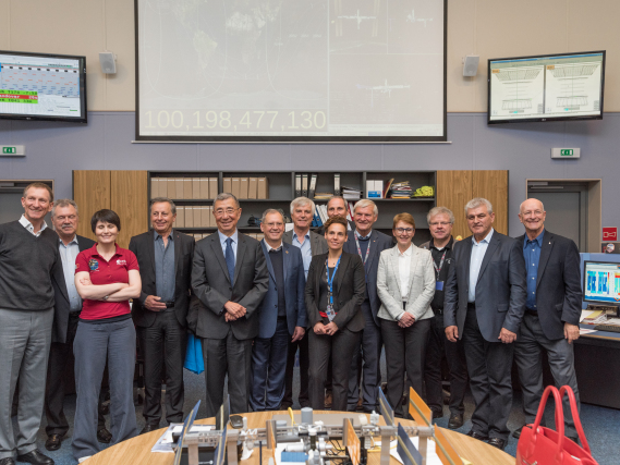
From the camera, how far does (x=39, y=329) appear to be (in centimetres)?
273

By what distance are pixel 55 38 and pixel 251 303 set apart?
509 centimetres

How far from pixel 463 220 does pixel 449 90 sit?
1805 millimetres

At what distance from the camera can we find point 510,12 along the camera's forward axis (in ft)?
19.1

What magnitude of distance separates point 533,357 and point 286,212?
3588 mm

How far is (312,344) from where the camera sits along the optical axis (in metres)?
3.07

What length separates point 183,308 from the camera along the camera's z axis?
124 inches

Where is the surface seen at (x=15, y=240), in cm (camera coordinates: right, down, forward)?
(-186, 5, 268)

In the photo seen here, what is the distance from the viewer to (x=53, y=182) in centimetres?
572

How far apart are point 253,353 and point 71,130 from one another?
436 centimetres

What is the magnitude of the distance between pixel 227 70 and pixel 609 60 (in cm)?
519

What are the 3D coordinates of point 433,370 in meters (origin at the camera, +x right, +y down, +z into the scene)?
(0.99, 1.12, 3.43)

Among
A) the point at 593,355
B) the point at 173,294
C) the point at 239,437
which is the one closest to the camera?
the point at 239,437

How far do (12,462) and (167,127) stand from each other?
13.6ft

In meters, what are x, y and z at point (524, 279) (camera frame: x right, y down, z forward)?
(1.48, 0.32, 2.93)

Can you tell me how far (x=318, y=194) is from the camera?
569 cm

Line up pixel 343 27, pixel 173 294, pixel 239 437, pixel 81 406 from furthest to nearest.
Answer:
pixel 343 27
pixel 173 294
pixel 81 406
pixel 239 437

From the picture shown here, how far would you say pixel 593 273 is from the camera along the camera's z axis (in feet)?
12.6

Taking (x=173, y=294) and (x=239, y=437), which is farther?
(x=173, y=294)

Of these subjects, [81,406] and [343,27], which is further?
[343,27]

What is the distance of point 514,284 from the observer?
9.53ft

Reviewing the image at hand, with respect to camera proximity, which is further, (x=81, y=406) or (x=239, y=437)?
(x=81, y=406)

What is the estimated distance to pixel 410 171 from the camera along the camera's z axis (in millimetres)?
5736
